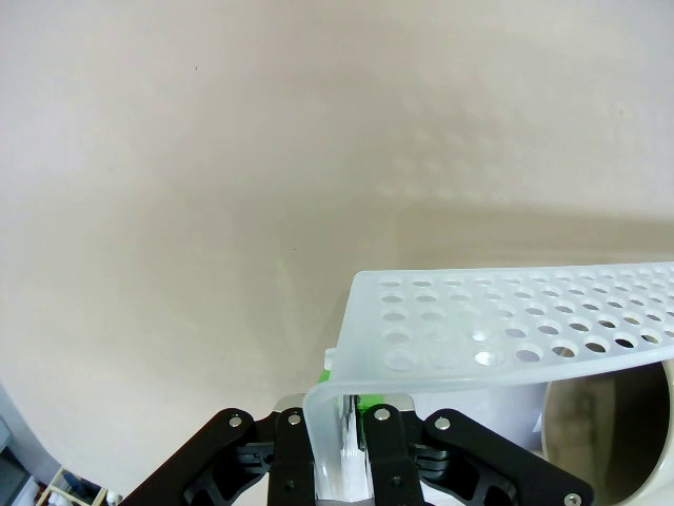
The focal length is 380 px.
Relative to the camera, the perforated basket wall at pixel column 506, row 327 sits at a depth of eleven centimetres.
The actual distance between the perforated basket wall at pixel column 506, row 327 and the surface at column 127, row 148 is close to eighteen centimetres.
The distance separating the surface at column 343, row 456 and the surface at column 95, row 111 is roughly eighteen centimetres.
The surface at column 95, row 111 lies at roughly fifteen centimetres from the camera.
